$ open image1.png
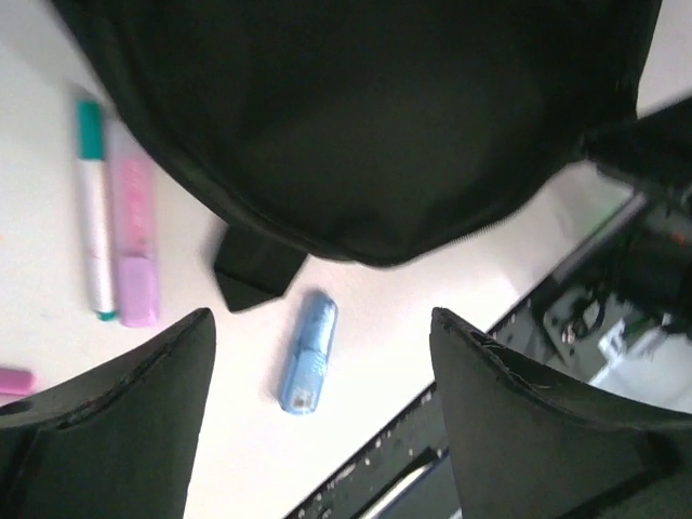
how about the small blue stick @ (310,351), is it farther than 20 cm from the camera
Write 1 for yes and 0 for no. 1
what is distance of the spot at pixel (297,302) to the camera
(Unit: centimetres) 31.7 cm
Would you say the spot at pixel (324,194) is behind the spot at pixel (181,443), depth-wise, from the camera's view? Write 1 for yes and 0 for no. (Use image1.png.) 1
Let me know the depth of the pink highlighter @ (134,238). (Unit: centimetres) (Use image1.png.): 25.7 cm
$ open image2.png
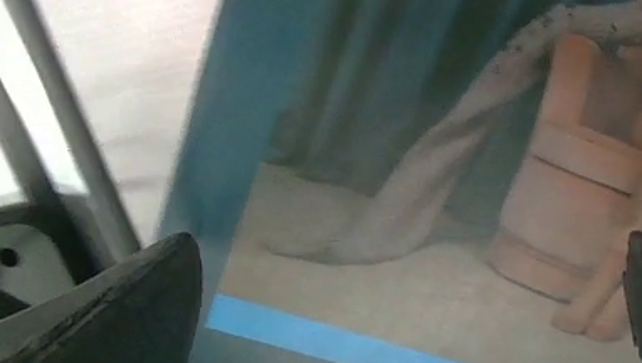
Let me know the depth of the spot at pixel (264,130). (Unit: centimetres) 14.7 cm
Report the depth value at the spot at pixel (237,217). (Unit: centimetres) 15.6 cm
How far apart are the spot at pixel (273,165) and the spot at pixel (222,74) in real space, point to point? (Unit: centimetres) 2.1 cm
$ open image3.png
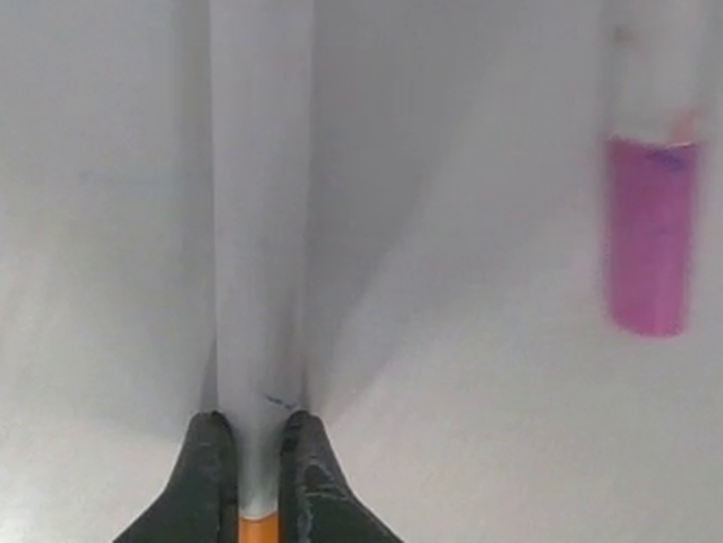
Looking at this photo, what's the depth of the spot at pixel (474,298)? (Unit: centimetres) 14.7 cm
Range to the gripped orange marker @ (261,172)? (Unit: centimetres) 12.6 cm
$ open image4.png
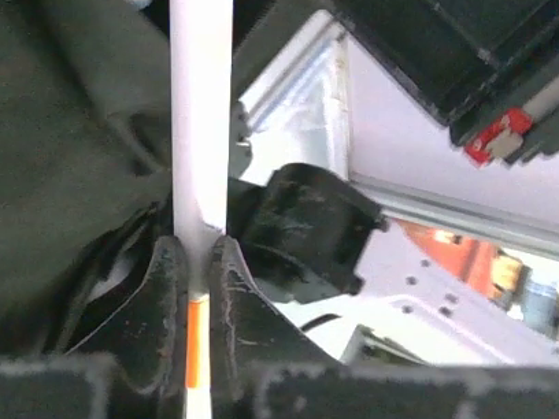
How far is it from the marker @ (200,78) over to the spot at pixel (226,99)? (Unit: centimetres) 0.9 cm
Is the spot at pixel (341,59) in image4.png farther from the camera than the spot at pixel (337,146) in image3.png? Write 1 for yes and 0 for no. 1
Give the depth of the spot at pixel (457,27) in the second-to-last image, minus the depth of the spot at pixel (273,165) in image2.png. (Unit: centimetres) -2.0 cm
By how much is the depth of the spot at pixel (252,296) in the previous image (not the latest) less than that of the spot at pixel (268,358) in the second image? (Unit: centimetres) 4.3 cm
